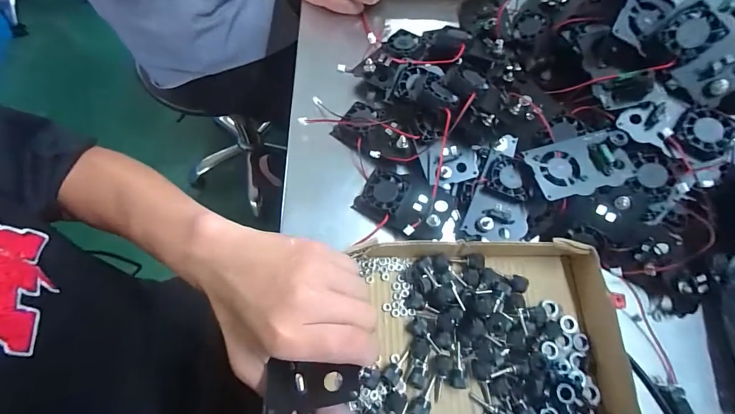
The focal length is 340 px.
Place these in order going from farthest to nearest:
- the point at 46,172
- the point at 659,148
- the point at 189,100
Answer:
1. the point at 189,100
2. the point at 659,148
3. the point at 46,172

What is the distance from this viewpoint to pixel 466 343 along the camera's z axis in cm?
29.6

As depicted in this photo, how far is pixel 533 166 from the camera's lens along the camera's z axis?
0.321m

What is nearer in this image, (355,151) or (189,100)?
(355,151)

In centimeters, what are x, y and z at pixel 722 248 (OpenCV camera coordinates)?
(34.9, 4.0, 33.5)

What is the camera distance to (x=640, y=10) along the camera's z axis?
31.8 centimetres

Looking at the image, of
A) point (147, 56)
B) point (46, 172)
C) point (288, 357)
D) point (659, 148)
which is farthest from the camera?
point (147, 56)

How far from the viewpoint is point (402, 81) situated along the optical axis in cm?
36.6

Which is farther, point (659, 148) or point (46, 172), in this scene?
point (659, 148)

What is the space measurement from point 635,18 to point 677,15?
0.097 feet

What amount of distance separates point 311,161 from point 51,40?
5.356 ft

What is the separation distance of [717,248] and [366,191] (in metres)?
0.351

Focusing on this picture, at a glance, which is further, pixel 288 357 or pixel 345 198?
pixel 345 198

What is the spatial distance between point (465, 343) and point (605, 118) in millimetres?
255

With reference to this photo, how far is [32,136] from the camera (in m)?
0.263

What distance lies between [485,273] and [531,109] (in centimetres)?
18.0

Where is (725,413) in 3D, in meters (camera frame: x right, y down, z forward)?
(0.328, 0.189, 0.312)

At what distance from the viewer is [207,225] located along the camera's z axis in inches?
9.30

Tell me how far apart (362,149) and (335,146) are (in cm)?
3.3

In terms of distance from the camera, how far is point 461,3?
47.2 centimetres

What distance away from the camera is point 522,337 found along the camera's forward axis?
0.292 metres

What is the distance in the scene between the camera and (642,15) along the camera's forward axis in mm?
318

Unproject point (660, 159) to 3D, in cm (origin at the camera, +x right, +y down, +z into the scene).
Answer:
(27.6, -4.5, 32.0)
